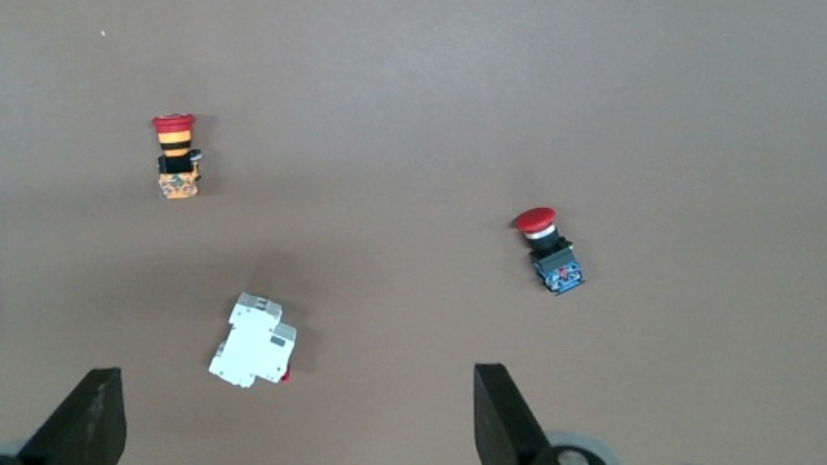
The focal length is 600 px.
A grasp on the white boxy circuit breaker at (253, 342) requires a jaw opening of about 63 millimeters.
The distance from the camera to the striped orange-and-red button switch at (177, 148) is 554 millimeters.
